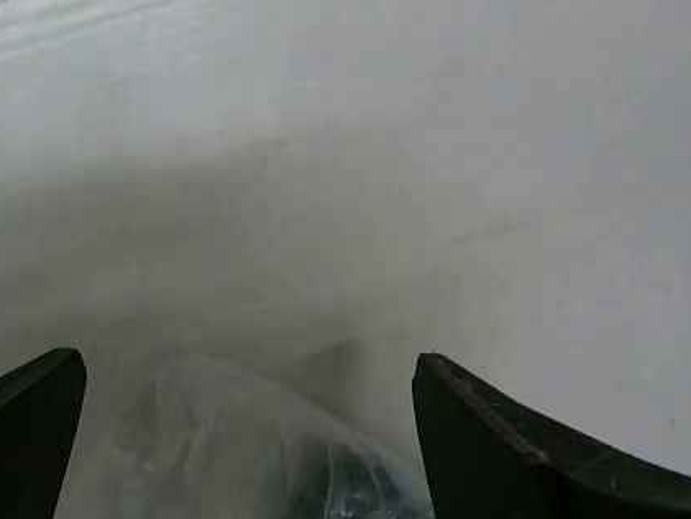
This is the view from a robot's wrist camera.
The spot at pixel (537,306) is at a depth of 19.6 centimeters.
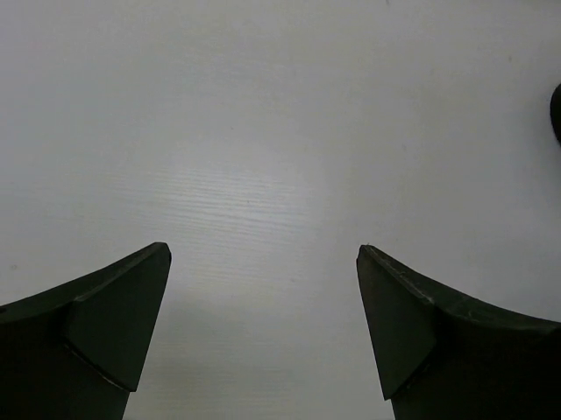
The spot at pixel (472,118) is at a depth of 47.3 centimeters.
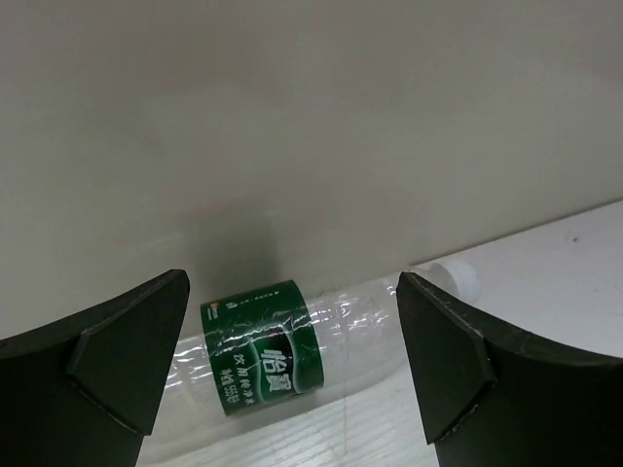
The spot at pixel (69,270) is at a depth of 21.3 centimeters.
